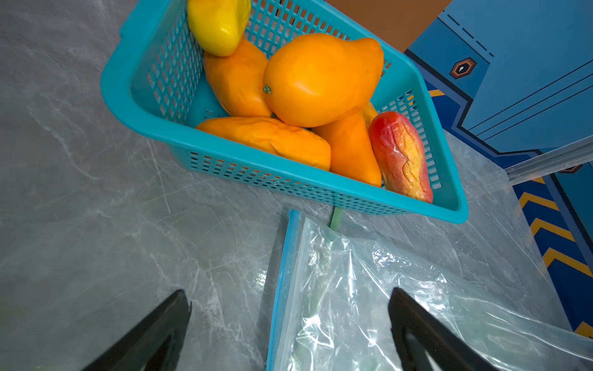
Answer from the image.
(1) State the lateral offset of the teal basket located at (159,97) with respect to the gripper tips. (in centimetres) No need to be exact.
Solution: left: 10 centimetres
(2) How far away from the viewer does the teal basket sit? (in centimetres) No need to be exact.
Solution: 17 centimetres
